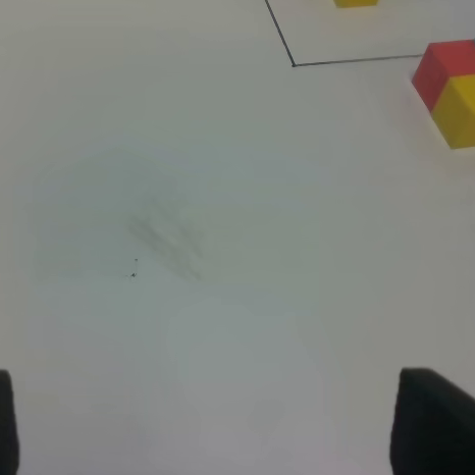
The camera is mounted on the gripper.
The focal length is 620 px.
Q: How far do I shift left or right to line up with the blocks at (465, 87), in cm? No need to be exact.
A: Looks like 20 cm right.
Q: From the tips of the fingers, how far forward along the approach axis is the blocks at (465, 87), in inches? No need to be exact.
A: About 15 in.
